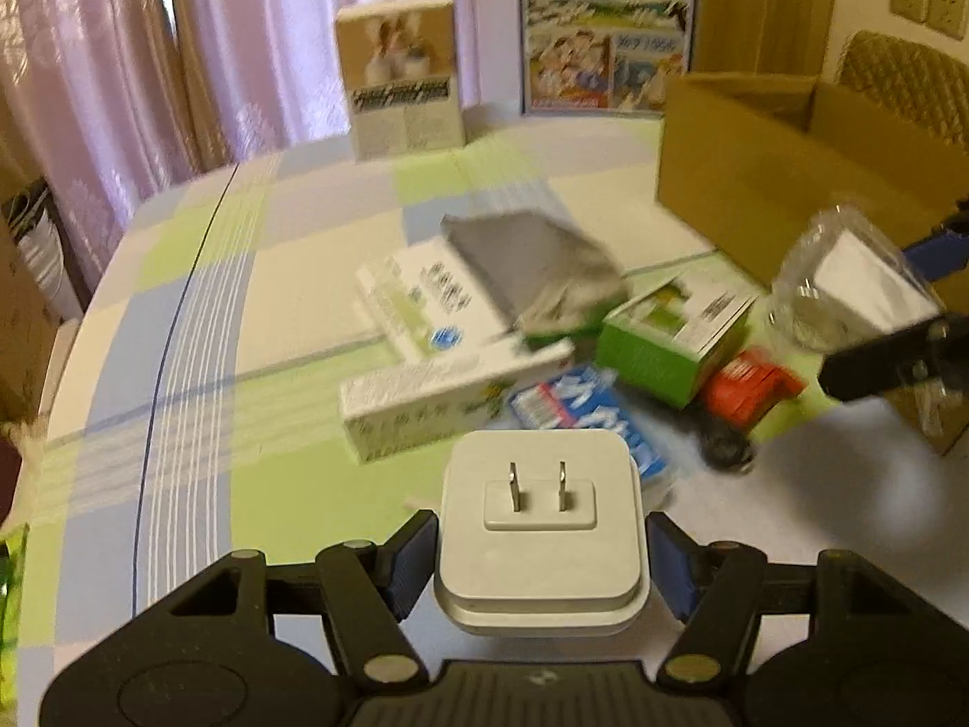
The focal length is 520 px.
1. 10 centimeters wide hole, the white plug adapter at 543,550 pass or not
yes
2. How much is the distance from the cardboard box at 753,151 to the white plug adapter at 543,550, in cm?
32.0 centimeters
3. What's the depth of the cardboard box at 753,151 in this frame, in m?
0.319 meters
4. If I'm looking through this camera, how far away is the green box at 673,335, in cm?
25.9 centimeters
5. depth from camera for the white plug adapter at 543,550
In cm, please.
13.4 centimeters
